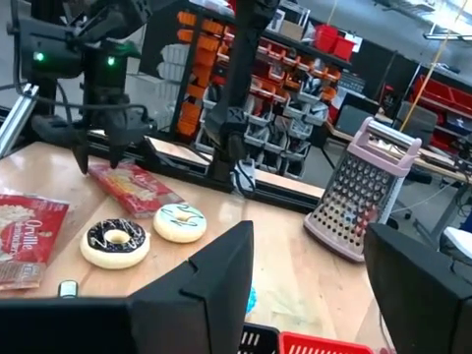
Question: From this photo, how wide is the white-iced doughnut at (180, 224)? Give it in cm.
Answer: 8.0 cm

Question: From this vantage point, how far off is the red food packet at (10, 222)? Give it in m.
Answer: 0.395 m

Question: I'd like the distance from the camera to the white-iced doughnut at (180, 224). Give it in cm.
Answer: 49.3 cm

